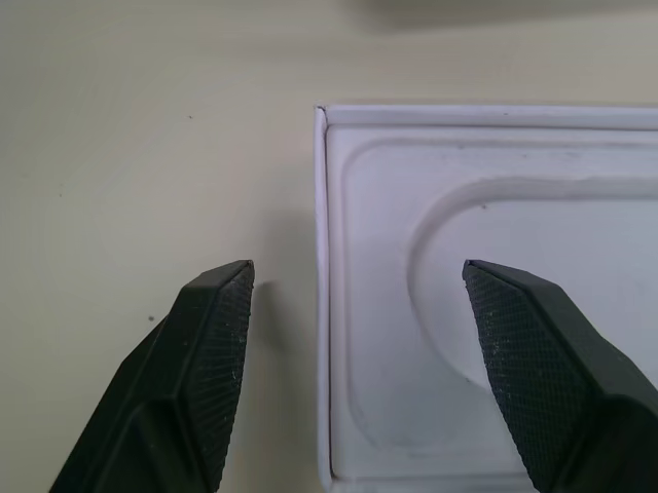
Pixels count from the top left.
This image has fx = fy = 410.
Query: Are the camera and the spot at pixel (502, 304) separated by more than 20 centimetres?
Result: No
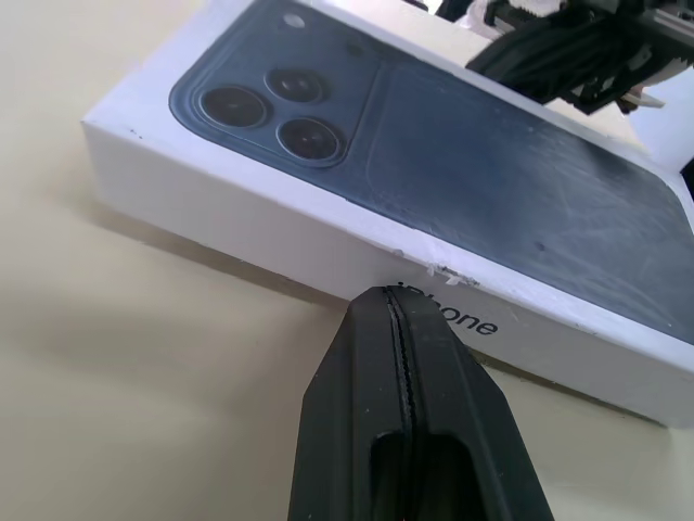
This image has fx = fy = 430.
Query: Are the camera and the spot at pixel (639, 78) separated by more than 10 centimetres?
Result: Yes
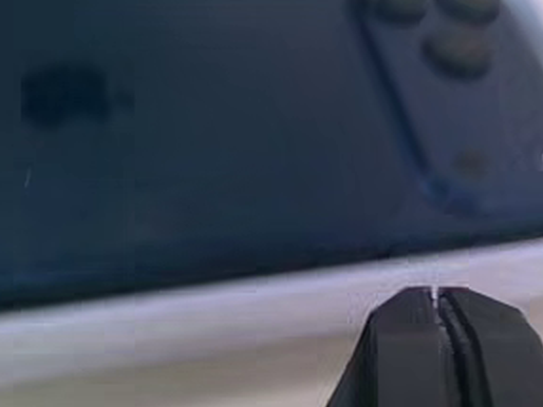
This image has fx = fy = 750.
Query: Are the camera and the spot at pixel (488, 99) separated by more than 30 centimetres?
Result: No
